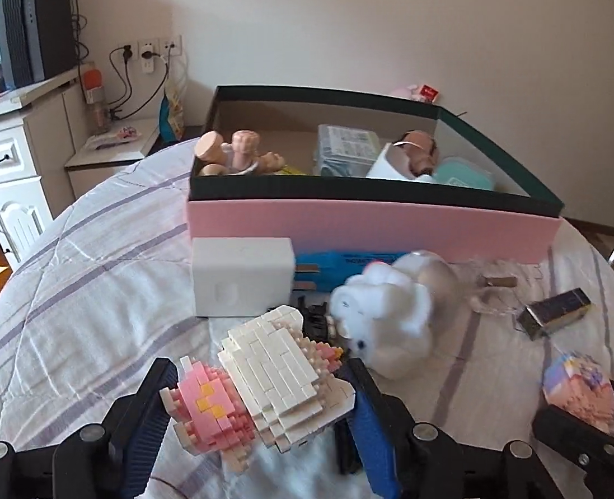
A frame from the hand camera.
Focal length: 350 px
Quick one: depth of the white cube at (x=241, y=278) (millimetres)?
159
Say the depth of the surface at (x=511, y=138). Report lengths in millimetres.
1535
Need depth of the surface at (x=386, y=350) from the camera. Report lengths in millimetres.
141
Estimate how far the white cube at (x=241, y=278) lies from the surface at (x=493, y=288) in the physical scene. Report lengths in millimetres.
173
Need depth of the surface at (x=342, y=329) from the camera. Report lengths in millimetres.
162
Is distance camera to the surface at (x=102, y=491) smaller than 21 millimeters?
No
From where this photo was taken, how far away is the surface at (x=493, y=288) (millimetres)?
216
